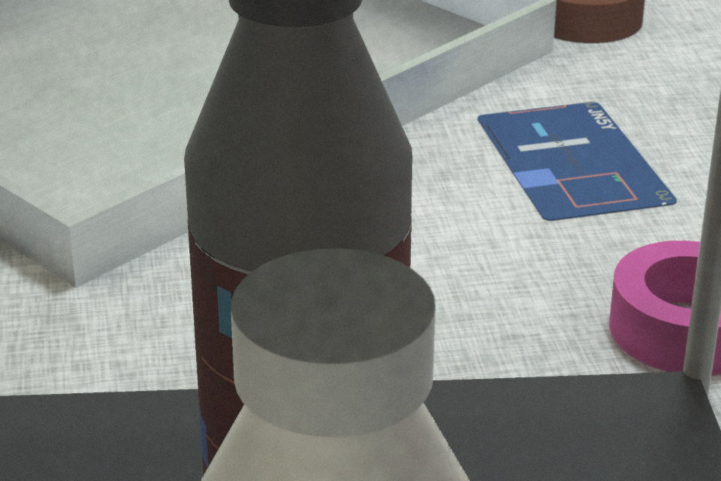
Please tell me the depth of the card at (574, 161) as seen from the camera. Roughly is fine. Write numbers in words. Six hundred fifty millimetres.
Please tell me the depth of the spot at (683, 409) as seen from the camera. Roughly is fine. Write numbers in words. Five hundred three millimetres.
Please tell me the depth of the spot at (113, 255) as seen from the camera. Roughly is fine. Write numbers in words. Five hundred eighty-two millimetres.
